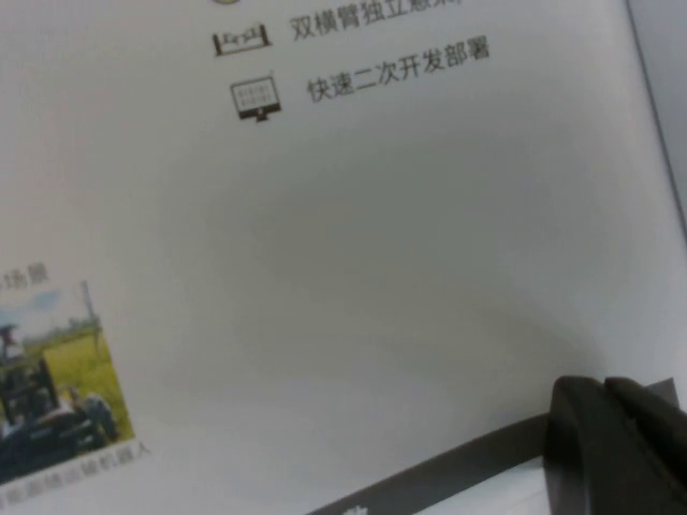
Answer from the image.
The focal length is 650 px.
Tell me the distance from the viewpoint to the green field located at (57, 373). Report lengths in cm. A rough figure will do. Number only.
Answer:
10
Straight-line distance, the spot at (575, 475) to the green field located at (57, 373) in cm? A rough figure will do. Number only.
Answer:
8
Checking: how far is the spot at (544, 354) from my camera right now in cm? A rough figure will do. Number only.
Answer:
12
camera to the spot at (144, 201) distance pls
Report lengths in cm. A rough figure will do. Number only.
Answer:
10
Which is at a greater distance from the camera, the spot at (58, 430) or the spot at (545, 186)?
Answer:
spot at (545, 186)
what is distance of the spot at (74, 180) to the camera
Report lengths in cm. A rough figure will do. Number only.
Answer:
10
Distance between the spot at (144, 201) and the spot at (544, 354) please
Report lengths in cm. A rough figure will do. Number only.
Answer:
7
